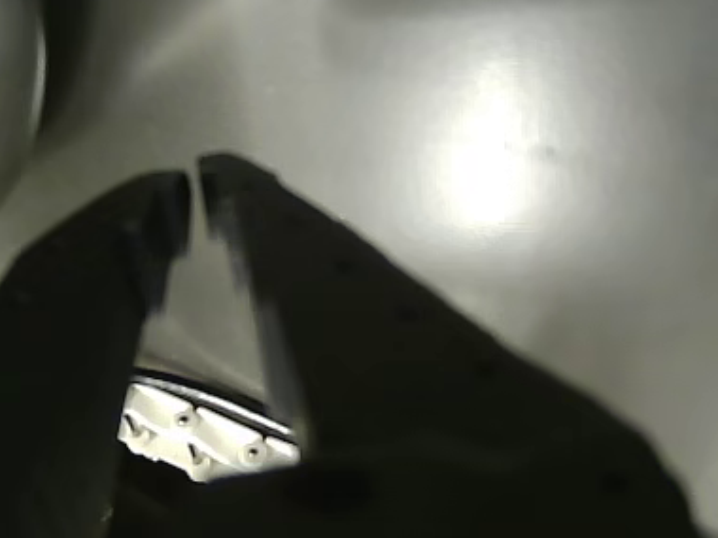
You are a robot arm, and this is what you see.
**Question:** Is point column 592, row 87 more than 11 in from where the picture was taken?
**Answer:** No.

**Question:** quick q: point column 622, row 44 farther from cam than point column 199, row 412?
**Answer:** No.

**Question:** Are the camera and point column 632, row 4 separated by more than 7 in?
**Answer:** No.

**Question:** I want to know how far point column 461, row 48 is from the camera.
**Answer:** 5.1 in.

